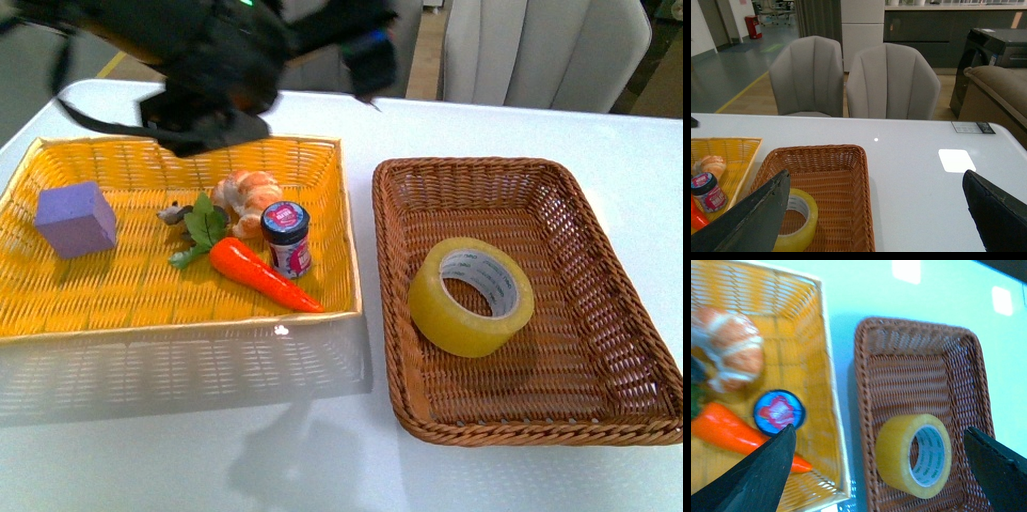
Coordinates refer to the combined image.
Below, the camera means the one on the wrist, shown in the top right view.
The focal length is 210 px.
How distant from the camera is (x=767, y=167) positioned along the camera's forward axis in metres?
0.495

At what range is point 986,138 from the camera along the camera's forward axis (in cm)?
72.4

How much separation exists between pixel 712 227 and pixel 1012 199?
10.2cm

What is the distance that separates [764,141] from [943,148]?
0.581 metres

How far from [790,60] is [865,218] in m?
1.078

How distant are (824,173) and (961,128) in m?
0.539

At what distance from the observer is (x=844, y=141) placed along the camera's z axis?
0.684 metres

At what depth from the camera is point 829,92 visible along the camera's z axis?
1.226m

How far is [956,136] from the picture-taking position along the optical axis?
734mm

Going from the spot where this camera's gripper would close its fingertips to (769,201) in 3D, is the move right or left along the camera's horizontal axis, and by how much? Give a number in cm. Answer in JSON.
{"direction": "left", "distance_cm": 4.2}

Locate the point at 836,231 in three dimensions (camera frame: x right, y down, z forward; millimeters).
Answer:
(-46, 205, 412)

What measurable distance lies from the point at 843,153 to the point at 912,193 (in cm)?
19.8

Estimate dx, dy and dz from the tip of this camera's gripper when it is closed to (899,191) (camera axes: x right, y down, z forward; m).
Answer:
(0.092, 0.131, 0.413)

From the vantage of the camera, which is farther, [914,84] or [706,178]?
[914,84]

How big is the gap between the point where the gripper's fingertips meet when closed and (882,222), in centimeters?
38.4

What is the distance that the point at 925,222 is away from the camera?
45.0 centimetres

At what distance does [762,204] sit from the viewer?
7.5 centimetres

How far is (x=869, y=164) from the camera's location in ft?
1.918

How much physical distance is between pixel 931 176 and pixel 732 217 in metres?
0.560

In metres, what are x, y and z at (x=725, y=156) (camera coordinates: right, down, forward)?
(-0.377, 0.078, 0.584)

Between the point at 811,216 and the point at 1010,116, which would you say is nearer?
the point at 811,216

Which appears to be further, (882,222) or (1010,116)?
(1010,116)

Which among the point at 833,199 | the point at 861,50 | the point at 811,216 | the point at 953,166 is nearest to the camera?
the point at 811,216

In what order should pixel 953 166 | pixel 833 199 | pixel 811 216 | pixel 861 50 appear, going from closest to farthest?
pixel 811 216 → pixel 833 199 → pixel 953 166 → pixel 861 50

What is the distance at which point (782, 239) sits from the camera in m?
0.339

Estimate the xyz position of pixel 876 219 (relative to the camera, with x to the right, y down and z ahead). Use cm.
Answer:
(3.7, 19.4, 44.3)

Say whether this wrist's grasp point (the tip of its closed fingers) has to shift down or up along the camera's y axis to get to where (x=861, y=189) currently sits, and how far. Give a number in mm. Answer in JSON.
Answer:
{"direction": "down", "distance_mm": 107}
